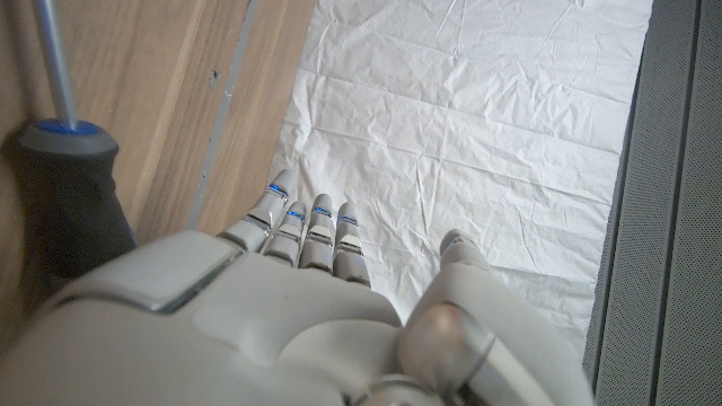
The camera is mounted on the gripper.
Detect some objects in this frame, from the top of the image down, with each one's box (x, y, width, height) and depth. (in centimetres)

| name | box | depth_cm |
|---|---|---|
| white cloth | [271, 0, 381, 360] | 59.8 |
| black screwdriver | [18, 0, 119, 277] | 10.0 |

